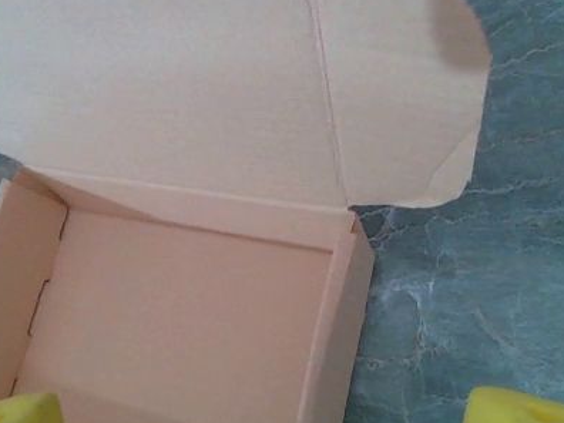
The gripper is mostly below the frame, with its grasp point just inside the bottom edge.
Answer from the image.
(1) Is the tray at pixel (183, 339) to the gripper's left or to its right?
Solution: Left.
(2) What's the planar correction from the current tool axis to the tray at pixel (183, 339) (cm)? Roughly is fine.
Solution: Left by 3cm, then down by 8cm.
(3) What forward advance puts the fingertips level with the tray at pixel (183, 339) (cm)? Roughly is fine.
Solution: 11cm.
